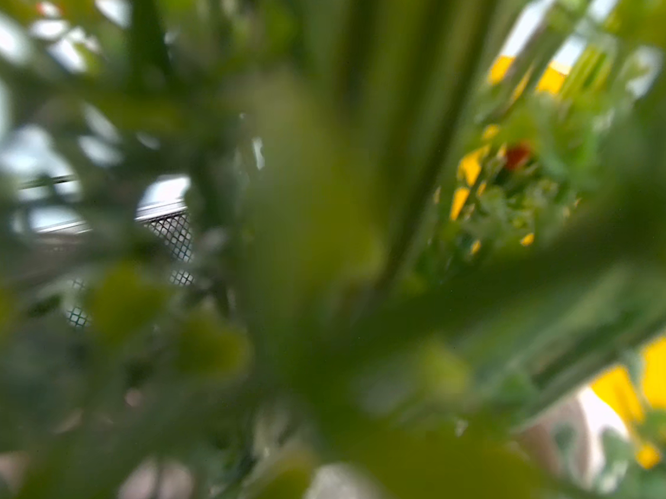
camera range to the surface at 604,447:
125 mm
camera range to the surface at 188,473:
90 mm
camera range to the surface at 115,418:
81 mm
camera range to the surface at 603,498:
69 mm
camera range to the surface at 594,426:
140 mm
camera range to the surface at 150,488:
85 mm
